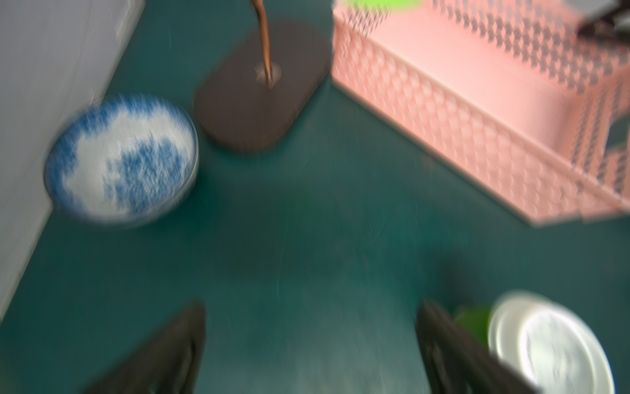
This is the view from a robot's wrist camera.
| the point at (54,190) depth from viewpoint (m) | 0.172 |
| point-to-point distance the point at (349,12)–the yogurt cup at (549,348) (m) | 0.331 |
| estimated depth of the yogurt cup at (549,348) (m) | 0.149 |
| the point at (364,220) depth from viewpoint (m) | 0.242 |
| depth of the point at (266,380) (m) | 0.184 |
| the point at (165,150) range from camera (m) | 0.237 |
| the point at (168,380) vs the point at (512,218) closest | point at (168,380) |
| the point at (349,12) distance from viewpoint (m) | 0.253 |
